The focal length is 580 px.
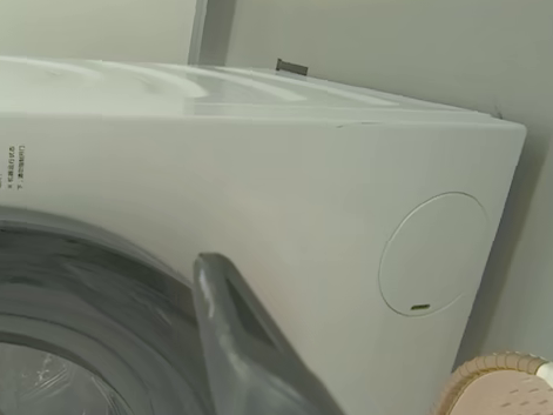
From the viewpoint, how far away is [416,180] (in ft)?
1.67

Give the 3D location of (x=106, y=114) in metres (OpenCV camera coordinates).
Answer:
(-0.111, -0.063, 0.381)

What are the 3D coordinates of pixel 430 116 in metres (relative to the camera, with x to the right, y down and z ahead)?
(0.119, -0.073, 0.540)

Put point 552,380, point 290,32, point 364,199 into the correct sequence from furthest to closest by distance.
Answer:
point 290,32
point 364,199
point 552,380

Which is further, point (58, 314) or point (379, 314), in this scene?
point (379, 314)

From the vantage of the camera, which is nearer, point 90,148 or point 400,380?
point 90,148

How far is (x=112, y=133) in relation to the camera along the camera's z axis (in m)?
0.39

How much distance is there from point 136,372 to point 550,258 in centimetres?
34.6

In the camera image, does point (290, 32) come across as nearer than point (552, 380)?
No

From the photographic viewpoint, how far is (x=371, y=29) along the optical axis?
0.76 m

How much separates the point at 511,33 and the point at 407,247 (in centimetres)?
21.7

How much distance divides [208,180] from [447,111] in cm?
25.6

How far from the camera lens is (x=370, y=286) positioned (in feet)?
1.69

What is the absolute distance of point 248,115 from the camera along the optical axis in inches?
17.30

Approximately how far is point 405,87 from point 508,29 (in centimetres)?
12.8

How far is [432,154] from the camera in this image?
510 mm

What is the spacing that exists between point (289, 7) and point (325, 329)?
57.8cm

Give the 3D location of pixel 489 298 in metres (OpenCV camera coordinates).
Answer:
(0.183, 0.083, 0.590)

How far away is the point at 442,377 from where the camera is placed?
0.58 meters

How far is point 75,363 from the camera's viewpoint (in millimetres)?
407

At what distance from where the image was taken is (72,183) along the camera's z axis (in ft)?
1.25

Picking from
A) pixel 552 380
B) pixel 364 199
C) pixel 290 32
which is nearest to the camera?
pixel 552 380

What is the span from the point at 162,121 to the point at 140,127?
16 millimetres
